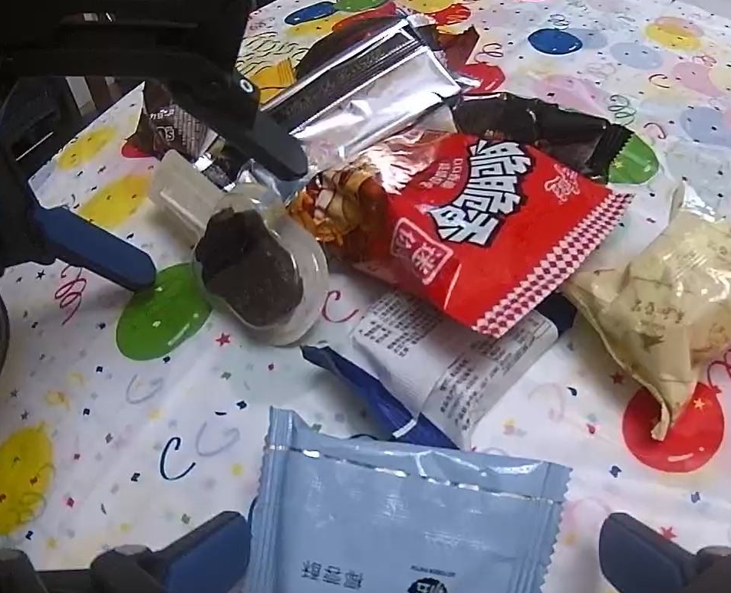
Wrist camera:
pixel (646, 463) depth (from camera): 6.5 in
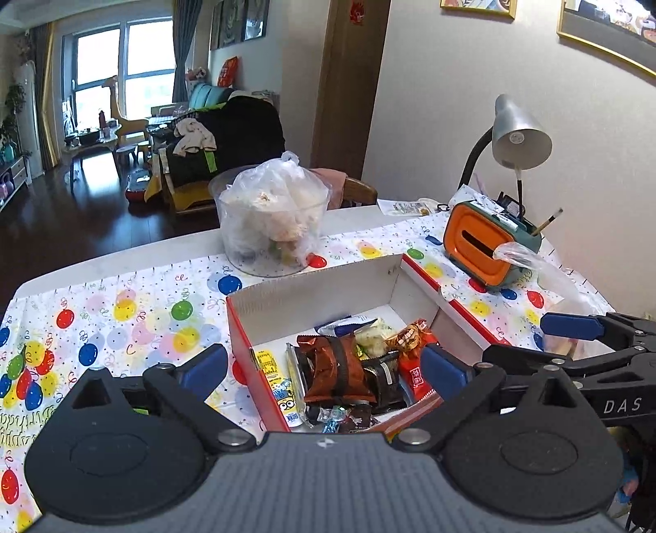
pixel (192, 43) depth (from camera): 127.2 in
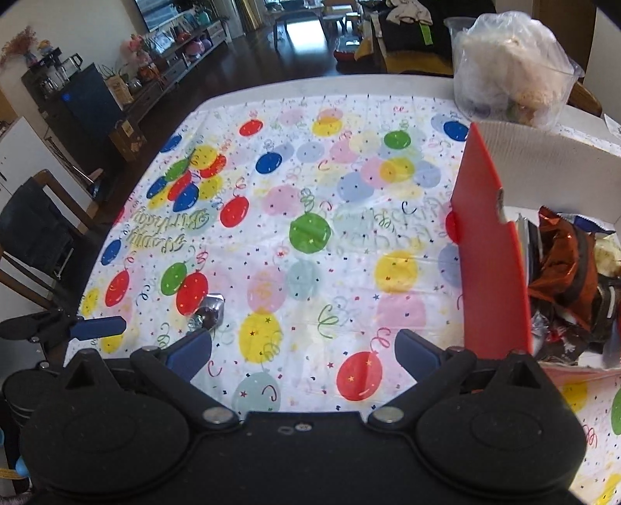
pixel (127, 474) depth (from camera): 1.3 in
